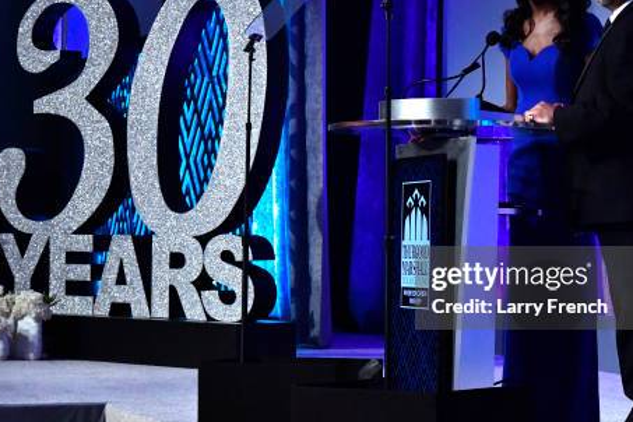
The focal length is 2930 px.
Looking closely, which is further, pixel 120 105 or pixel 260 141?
pixel 120 105

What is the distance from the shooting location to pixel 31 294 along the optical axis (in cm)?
1311

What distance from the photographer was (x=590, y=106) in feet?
20.6

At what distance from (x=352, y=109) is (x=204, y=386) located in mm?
9394

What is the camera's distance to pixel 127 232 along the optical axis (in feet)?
59.2

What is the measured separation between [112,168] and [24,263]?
80cm

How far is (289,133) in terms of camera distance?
1534cm

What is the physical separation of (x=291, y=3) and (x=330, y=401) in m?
2.29

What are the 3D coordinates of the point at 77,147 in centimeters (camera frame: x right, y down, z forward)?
(-155, -41, 1907)

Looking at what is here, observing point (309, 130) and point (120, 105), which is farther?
point (120, 105)

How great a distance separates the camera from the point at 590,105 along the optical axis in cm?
628

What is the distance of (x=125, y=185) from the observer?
1328cm

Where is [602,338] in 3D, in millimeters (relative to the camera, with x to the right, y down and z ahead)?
(1194, 533, 12229)

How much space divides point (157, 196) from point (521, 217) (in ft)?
19.5

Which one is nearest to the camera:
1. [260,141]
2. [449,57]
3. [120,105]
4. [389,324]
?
[389,324]

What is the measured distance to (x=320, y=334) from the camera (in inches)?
594

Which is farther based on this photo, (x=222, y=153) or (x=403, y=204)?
(x=222, y=153)

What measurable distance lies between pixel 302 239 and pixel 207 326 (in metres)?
3.12

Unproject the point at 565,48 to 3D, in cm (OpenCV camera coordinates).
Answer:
(59, -38, 690)

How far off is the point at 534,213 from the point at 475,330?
2.61 ft

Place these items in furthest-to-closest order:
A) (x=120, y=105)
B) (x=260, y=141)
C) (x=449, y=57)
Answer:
(x=120, y=105), (x=449, y=57), (x=260, y=141)

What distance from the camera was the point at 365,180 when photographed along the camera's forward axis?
16154 millimetres

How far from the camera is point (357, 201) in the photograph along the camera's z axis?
1631 centimetres
